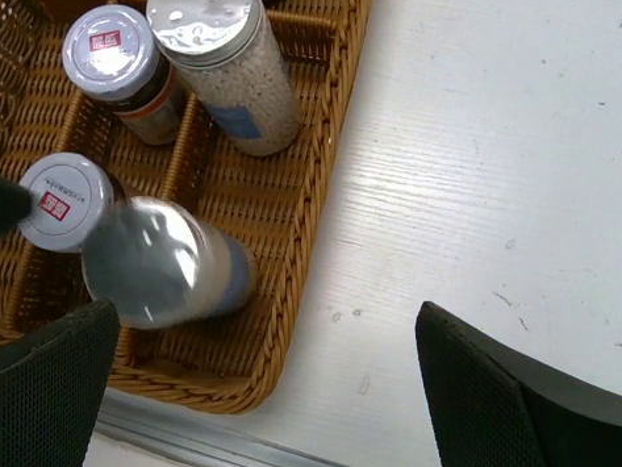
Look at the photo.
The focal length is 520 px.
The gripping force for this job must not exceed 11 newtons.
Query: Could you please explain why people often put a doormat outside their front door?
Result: People use a doormat so that they can wipe dirt and moisture off their shoes before going inside.
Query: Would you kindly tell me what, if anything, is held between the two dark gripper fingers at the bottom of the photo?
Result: Nothing, the gripper is empty.
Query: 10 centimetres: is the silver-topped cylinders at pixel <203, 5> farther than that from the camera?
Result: yes
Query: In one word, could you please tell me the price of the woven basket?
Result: Unknown
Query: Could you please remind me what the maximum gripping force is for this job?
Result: The maximum gripping force is 11 newtons.
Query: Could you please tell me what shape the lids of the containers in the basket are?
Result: The lids are round.
